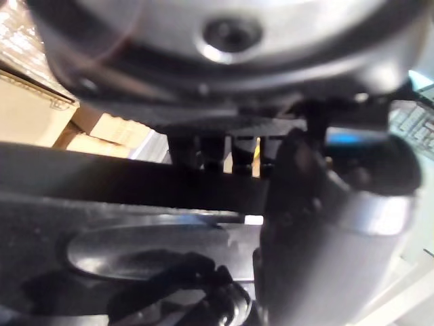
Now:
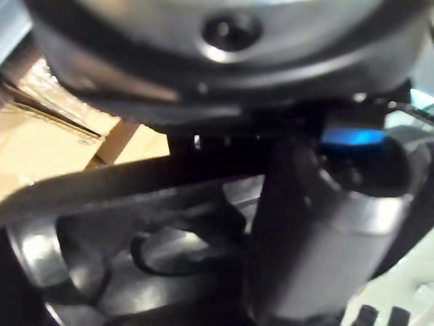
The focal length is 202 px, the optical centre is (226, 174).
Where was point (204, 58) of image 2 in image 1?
moved
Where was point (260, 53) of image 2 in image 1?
moved
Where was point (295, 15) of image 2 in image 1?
moved
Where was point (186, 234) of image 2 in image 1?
hidden
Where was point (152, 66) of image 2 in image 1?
on the gripper
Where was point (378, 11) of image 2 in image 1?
on the gripper
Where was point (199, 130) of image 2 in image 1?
on the gripper
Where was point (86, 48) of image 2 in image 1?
on the gripper
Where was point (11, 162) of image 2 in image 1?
out of view
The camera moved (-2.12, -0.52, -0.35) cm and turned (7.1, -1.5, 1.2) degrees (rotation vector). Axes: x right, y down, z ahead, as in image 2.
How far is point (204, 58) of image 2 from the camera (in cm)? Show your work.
Match in image 1: it moved, so can't triangulate
Depth ≈ 4.5 cm
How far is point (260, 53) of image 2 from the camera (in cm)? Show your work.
Match in image 1: it moved, so can't triangulate
Depth ≈ 4.4 cm
